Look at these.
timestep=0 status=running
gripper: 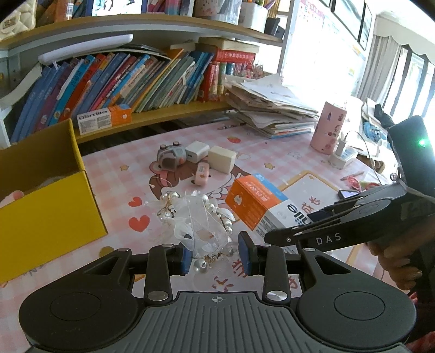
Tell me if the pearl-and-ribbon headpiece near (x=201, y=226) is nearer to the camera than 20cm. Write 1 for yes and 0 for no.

1

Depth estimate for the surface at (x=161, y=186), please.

37.1cm

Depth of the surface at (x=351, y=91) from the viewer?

237.2cm

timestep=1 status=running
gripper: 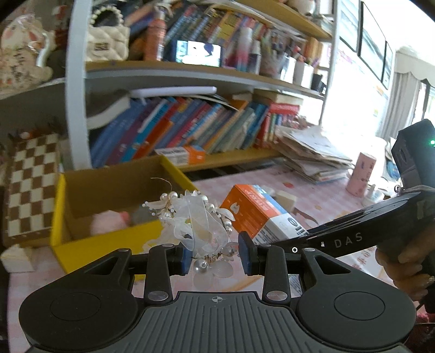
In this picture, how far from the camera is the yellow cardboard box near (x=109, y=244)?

22.3cm

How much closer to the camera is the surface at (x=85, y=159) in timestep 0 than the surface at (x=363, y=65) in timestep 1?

101.1cm

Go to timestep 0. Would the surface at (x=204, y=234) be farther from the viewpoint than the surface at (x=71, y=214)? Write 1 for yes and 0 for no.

0

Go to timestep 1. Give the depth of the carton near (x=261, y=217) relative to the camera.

20.8cm

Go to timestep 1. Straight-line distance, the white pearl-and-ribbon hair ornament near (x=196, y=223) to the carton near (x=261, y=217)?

9.2cm

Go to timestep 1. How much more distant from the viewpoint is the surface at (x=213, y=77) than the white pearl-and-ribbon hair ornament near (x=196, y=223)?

46.4cm

